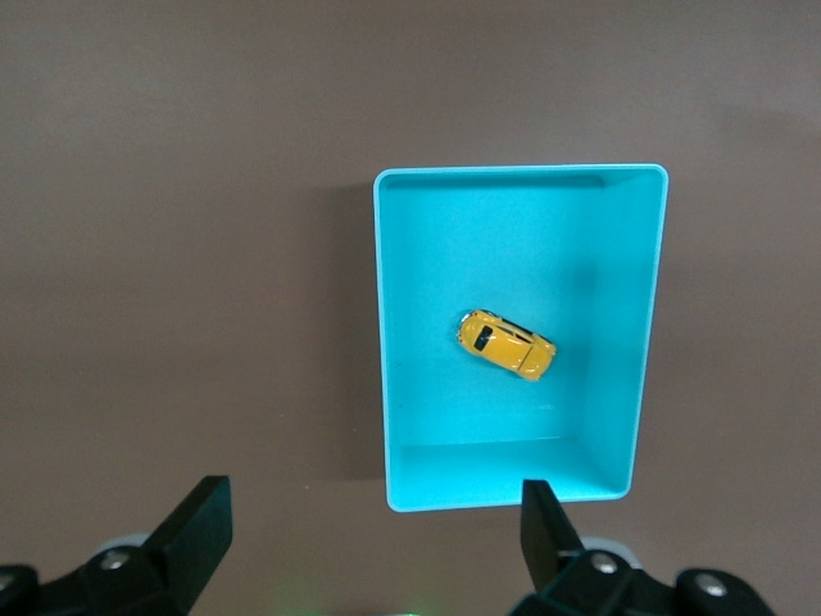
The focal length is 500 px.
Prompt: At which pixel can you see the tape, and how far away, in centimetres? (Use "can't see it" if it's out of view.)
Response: can't see it

